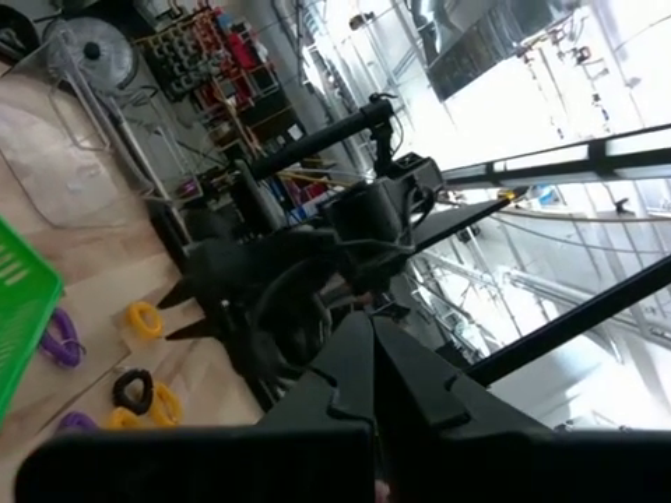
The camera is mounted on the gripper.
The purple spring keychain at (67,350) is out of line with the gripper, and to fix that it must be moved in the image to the right.
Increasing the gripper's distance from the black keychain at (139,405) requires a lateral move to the right.
